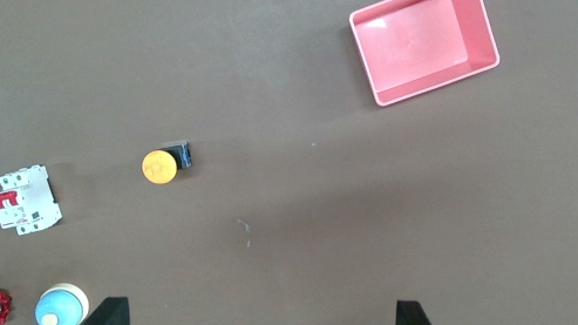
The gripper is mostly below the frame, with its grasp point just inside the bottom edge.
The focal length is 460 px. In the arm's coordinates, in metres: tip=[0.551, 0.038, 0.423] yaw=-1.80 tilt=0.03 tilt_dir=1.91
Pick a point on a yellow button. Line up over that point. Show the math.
Yellow button: pixel (160, 166)
Going straight down, the gripper lands at: (294, 149)
Gap right in the image ~ -0.150 m
Gap up in the image ~ -0.006 m
Image right, in the arm's axes = (cos(yaw), sin(yaw)) = (cos(-1.80), sin(-1.80)) = (-0.227, -0.974)
Image up, in the arm's axes = (-sin(yaw), cos(yaw)) = (0.974, -0.227)
Move = gap right * image right + gap up * image up = -0.150 * (-0.227, -0.974) + (-0.006) * (0.974, -0.227) = (0.028, 0.147) m
Target = tip + move = (0.551, 0.038) + (0.028, 0.147) = (0.579, 0.185) m
Distance to move = sqrt(0.028**2 + 0.147**2) = 0.150 m
Lined up before moving (within 0.02 m)? 0.150 >= 0.02, so no
